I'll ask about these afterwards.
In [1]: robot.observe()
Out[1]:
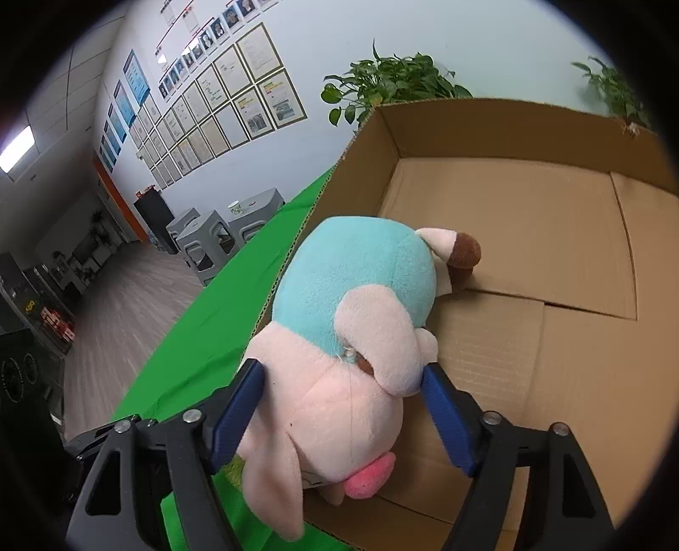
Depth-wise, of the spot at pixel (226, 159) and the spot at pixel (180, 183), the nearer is the spot at pixel (226, 159).
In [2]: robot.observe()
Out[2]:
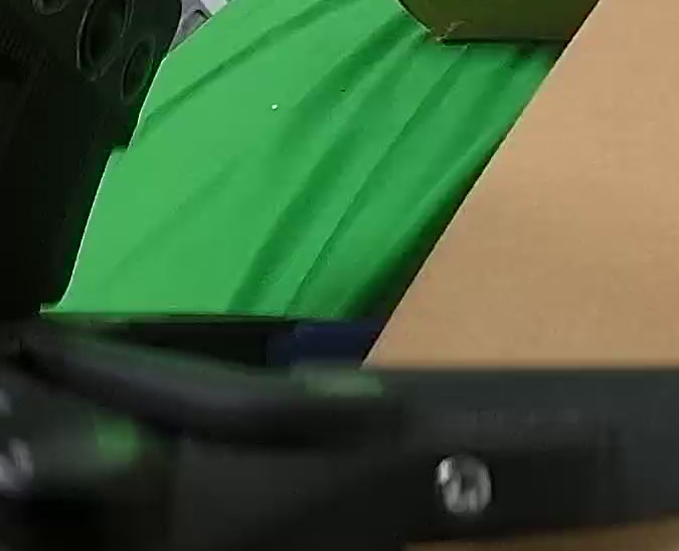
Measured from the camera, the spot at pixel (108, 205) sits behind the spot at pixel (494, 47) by 0.1 m.
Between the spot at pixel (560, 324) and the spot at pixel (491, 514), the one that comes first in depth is the spot at pixel (491, 514).
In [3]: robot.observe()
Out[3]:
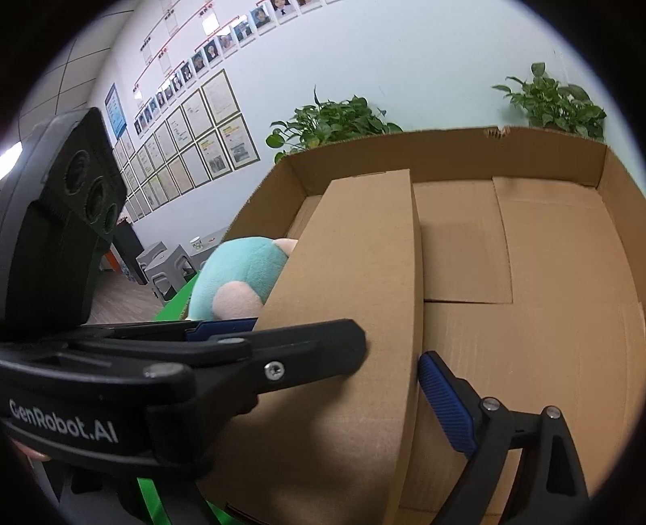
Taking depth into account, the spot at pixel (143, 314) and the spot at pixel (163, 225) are 1.0 m apart.
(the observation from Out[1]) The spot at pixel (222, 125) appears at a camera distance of 1.6 m.
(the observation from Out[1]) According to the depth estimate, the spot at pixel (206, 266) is 1.8 m from the camera.
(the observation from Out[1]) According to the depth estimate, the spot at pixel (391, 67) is 0.7 m from the camera.
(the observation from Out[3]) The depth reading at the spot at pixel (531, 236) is 0.2 m.
